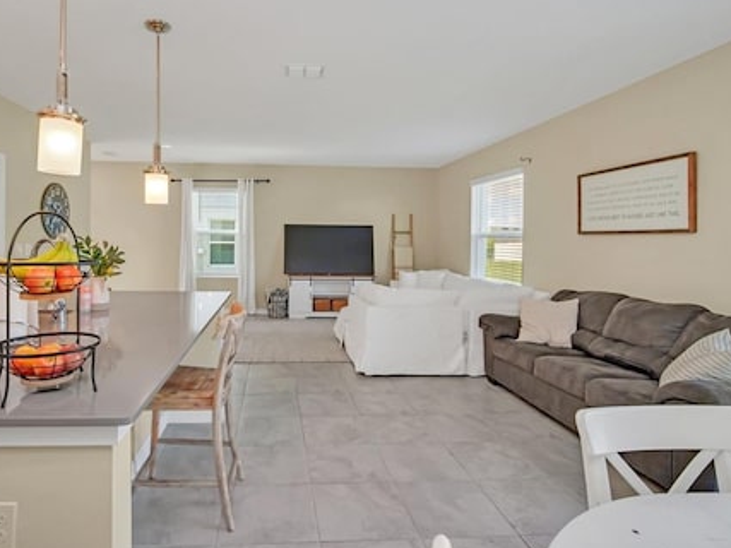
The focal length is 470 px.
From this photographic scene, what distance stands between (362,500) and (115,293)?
6.86 ft

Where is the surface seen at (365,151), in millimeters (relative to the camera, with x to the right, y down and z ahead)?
(-35, -1747, 6687)

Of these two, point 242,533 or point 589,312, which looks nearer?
point 242,533

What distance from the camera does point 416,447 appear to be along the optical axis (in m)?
3.00

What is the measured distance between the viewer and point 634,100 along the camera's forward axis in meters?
4.00

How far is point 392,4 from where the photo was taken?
246 centimetres

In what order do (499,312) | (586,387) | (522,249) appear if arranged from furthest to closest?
(522,249), (499,312), (586,387)

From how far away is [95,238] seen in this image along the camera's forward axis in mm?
7490

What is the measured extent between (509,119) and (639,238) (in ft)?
5.77

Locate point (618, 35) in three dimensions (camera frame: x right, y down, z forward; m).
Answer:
(1.50, -1.45, 3.01)

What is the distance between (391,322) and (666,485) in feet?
7.63

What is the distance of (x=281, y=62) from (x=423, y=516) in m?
2.89

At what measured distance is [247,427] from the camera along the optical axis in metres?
3.12

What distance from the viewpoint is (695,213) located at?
355 centimetres

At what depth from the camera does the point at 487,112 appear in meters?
4.72

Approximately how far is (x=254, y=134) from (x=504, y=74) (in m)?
2.96

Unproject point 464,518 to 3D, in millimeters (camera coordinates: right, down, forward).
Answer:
(429, 1098, 2289)

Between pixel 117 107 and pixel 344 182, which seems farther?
pixel 344 182

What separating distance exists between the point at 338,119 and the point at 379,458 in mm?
3374

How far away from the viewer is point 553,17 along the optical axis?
272 centimetres

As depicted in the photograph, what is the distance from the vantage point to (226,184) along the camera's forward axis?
7.64m

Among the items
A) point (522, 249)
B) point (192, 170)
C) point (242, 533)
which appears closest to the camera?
point (242, 533)

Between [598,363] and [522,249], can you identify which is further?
[522,249]
